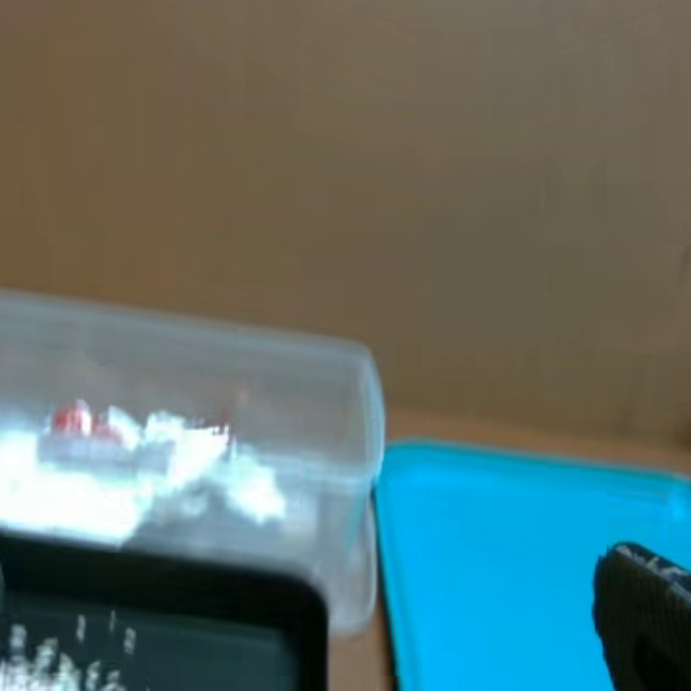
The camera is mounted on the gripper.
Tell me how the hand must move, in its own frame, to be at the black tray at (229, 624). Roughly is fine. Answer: 4 centimeters left, 22 centimeters down, 17 centimeters forward
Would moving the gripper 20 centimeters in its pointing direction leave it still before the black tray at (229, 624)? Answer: no
